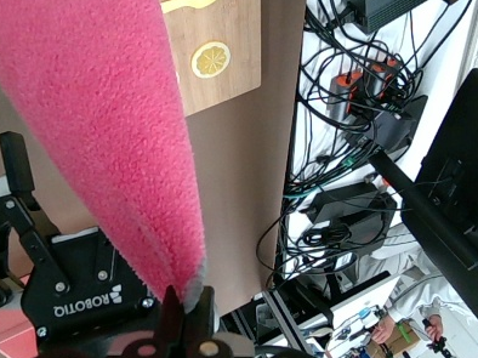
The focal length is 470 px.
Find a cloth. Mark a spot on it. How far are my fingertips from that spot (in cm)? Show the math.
Where the fingertips would meet: pixel (189, 312), depth: about 16.4 cm
Cloth: pixel (83, 70), depth: about 16.6 cm
Ahead = object depth - fingertip depth = 16.6 - 16.4 = 0.2 cm
Right of the fingertips: about -3.8 cm
Down from the fingertips: about -8.5 cm
Straight-line distance = sqrt(ahead^2 + right^2 + down^2) = sqrt(0.2^2 + (-3.8)^2 + (-8.5)^2) = 9.3 cm
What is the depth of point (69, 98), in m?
0.166
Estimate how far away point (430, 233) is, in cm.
100.0
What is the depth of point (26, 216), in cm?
31.7
